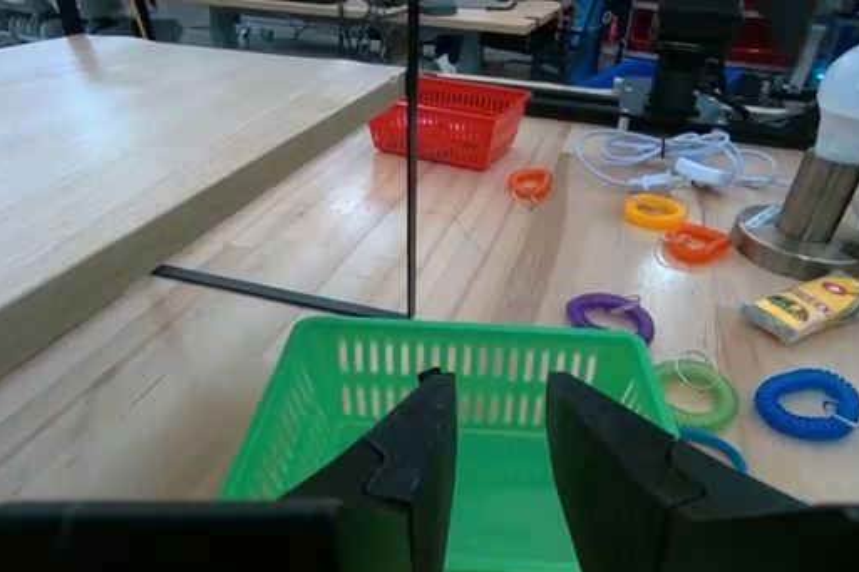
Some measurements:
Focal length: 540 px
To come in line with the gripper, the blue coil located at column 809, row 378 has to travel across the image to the left.
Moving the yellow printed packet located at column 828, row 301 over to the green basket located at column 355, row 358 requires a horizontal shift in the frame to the left.
